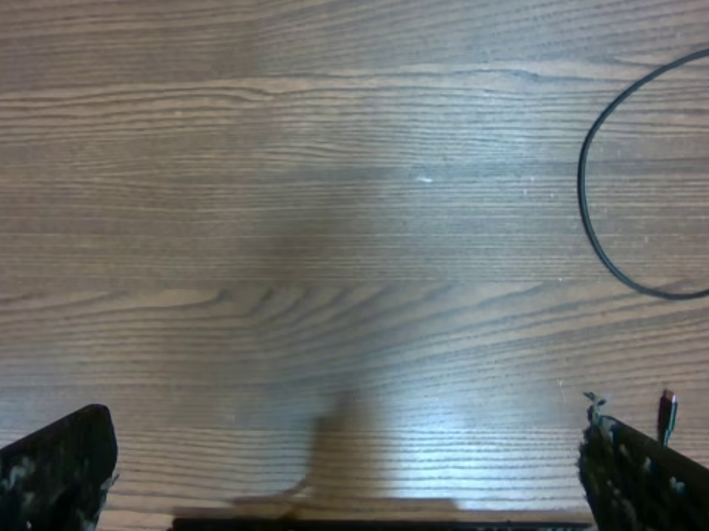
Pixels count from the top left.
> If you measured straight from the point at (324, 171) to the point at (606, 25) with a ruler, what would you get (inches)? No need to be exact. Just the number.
9
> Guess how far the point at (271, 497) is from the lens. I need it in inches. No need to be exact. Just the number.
16
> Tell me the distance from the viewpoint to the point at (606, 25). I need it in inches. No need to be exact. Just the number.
13
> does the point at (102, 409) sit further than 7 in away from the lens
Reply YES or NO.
NO.
